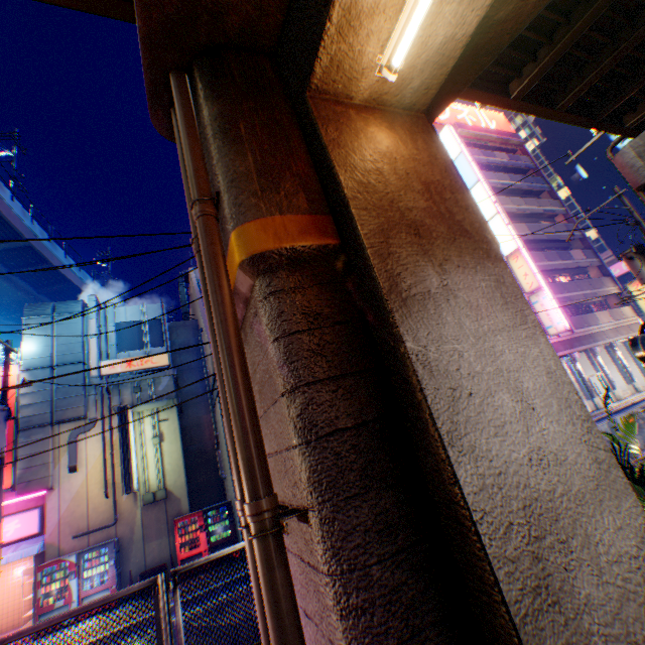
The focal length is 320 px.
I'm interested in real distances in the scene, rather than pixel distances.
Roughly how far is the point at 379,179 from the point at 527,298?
26362 millimetres

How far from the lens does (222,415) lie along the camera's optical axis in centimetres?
1448

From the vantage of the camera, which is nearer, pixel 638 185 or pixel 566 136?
pixel 638 185

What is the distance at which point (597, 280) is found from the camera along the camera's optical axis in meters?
29.7

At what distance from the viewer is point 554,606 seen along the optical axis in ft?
6.11

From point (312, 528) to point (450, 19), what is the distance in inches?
175

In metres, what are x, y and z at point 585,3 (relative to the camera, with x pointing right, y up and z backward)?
(5.08, 6.17, -6.24)

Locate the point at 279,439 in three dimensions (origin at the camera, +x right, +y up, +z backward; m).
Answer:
(-0.36, -0.98, -2.69)

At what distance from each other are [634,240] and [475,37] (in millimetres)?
76991

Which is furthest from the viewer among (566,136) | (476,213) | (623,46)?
(566,136)

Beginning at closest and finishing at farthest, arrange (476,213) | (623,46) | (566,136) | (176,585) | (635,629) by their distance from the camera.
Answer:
1. (635,629)
2. (476,213)
3. (176,585)
4. (623,46)
5. (566,136)

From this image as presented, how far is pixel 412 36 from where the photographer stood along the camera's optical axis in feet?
9.52

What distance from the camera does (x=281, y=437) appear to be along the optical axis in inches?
103

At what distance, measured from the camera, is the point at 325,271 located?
111 inches

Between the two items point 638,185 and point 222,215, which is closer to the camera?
point 222,215

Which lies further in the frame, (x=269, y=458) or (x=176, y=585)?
(x=176, y=585)

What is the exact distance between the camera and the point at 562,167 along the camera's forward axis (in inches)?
2618

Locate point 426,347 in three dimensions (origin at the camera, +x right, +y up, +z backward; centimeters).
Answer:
(76, -18, -236)

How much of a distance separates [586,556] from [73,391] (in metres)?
17.4

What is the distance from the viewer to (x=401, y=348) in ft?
7.68

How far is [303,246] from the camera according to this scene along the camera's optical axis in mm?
2805

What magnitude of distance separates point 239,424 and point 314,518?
83 cm

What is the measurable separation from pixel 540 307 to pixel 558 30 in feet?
69.0
